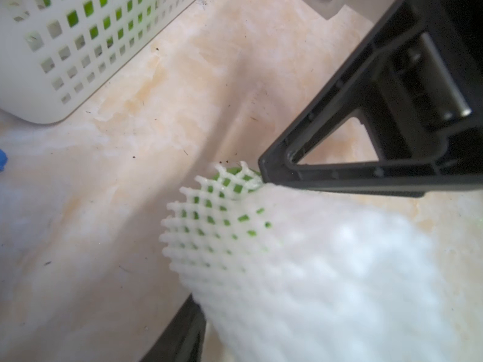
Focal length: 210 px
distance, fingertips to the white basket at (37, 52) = 5.8 in
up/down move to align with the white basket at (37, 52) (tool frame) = 3.7 in up
